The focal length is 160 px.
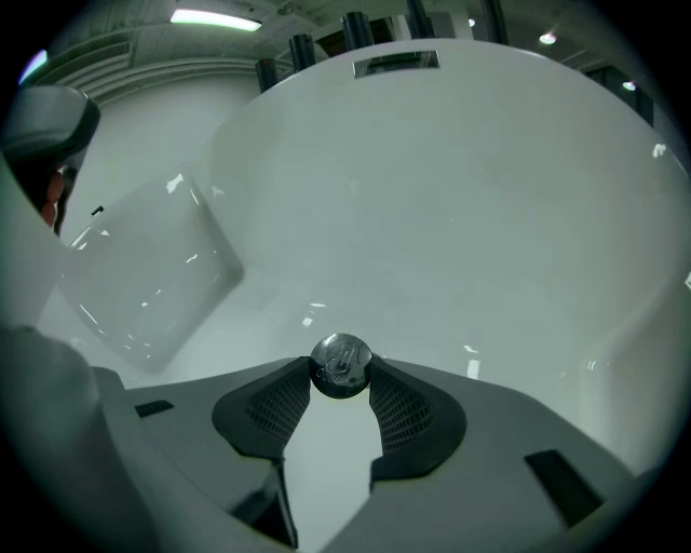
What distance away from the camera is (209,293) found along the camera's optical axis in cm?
44.6

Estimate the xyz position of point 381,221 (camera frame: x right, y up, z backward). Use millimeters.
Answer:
(61, 85, -246)

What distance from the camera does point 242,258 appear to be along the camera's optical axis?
0.49m

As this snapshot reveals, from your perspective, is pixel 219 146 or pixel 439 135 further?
pixel 219 146

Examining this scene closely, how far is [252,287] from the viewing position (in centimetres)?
47.4

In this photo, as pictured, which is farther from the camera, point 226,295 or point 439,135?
point 226,295

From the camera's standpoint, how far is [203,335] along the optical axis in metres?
0.37

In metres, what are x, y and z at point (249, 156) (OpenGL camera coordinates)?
(-0.195, 0.251, -0.268)

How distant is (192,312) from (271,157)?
1.653ft

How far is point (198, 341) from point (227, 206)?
0.40 m

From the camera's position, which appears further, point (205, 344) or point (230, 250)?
point (230, 250)

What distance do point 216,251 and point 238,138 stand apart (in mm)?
363

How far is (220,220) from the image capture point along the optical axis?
1.447ft

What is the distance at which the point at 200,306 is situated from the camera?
41.8 centimetres

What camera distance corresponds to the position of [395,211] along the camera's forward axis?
231 millimetres

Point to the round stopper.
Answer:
(341, 361)

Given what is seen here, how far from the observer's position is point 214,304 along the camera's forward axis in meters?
0.44

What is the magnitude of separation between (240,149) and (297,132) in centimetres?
16.7
